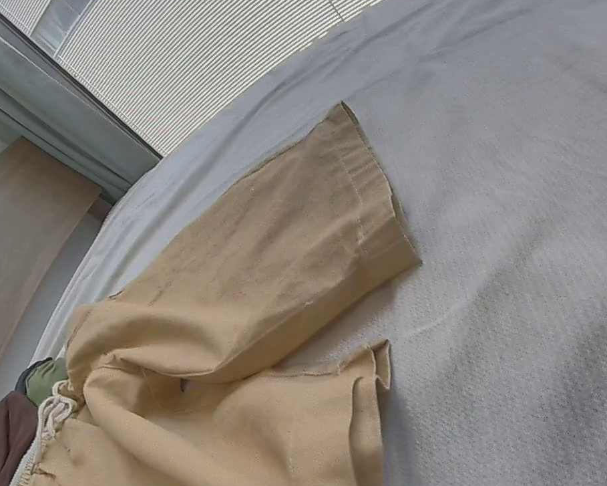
does the point at column 199, row 399 exceed 30 centimetres in distance from the camera
(yes/no) -> No.
Order the point at column 461, row 27 and the point at column 465, row 261 by distance to the camera: which is closest? -> point at column 465, row 261
How much distance separates the camera from the point at column 447, row 376 (centimetres)? -> 11.4
Depth check: is the point at column 151, row 210 in front of the point at column 189, row 422 from the camera's point of view? (yes/no) -> No.
